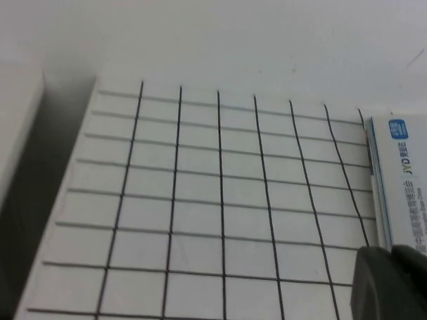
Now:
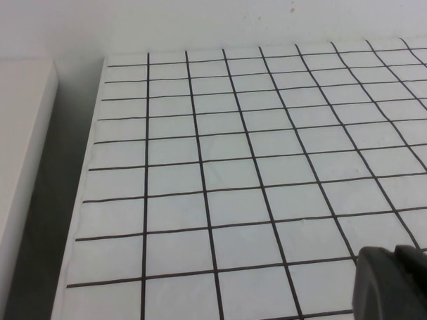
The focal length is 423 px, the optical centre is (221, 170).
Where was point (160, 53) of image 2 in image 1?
[155, 84]
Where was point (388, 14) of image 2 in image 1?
[385, 91]
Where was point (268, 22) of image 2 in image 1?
[267, 77]
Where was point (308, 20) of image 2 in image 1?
[307, 81]
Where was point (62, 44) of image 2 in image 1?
[55, 58]
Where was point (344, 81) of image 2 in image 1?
[328, 157]
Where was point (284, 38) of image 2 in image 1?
[280, 93]
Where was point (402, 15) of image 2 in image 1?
[398, 94]
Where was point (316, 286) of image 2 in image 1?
out of view
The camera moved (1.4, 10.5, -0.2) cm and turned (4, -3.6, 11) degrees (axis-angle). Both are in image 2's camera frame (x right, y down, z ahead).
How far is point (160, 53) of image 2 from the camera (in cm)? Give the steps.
In image 1: (155, 84)
Lens distortion: small
With the camera's turn undone = (155, 84) rotated by (-4, 3.6, -11) degrees = (170, 126)
Shift in y = 126 - 53 = 73 px
Pixels from centre = 126 - 170 = -44 px
Depth = (focal length × move down - pixels from centre × move ahead) / shift = (423 × 10.5 - (-44) × (-0.2)) / 73 = (4441.5 - 8.8) / 73 = 4432.7 / 73 = 60.7 cm
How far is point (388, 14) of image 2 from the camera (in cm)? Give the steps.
In image 1: (385, 91)
Lens distortion: small
With the camera's turn undone = (385, 91) rotated by (-4, 3.6, -11) degrees = (398, 87)
Shift in y = 87 - 14 = 73 px
Pixels from centre = 87 - 170 = -83 px
Depth = (focal length × move down - pixels from centre × move ahead) / shift = (423 × 10.5 - (-83) × (-0.2)) / 73 = (4441.5 - 16.6) / 73 = 4424.9 / 73 = 60.6 cm
